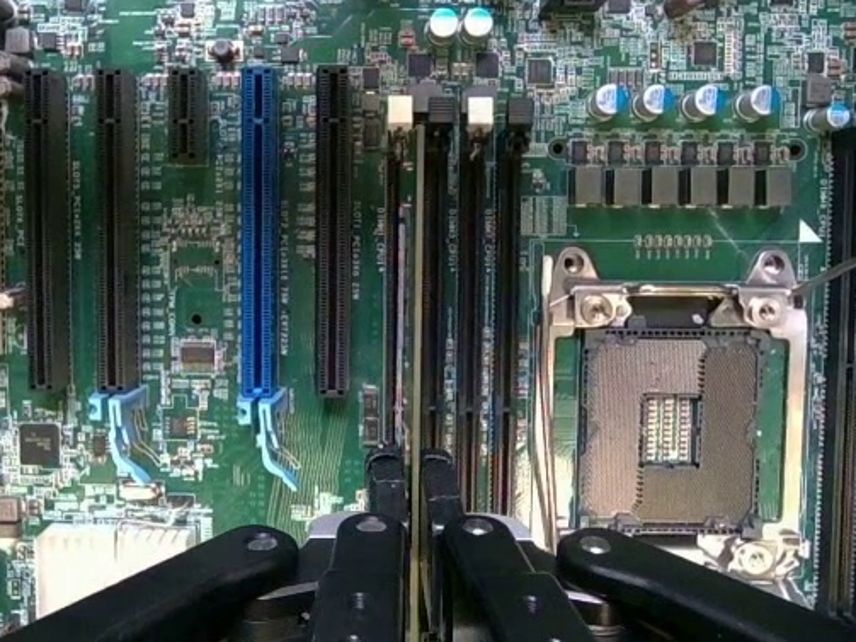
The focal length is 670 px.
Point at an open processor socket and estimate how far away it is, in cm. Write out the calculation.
Pixel: (683, 426)
Opposite edges: (535, 414), (804, 416)
Size in pixels = sqrt((804 - 535)^2 + (416 - 414)^2) = 269 px
Actual size: about 7.7 cm
Depth = focal length * actual size / size in pixels = 670 * 7.7 / 269 = 19.2 cm
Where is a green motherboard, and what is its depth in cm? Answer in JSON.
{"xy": [206, 302], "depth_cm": 19.3}
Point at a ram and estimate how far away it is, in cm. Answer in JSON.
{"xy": [414, 283], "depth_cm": 18.8}
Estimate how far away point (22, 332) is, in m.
0.194
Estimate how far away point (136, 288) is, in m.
0.193
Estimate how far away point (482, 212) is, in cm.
18.6
